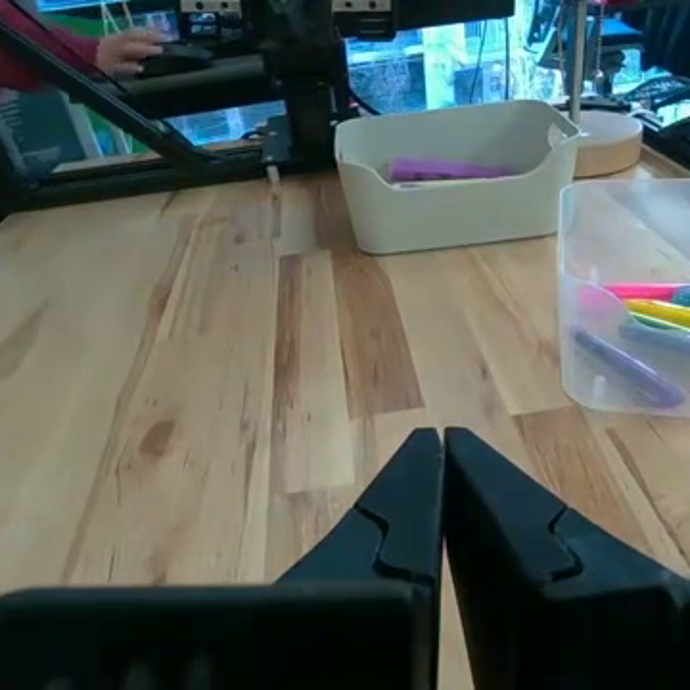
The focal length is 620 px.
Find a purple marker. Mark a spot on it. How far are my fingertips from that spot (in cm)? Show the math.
Where the fingertips would meet: pixel (444, 450), depth ≈ 10.9 cm
Purple marker: pixel (658, 391), depth ≈ 32.5 cm
Ahead = object depth - fingertip depth = 32.5 - 10.9 = 21.6 cm
Right of the fingertips ≈ 13.3 cm
Down from the fingertips ≈ 0.6 cm
Total distance = sqrt(ahead^2 + right^2 + down^2) = sqrt(21.6^2 + 13.3^2 + 0.6^2) = 25.4 cm
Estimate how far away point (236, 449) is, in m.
0.339
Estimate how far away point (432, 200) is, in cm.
48.9
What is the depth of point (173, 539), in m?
0.291
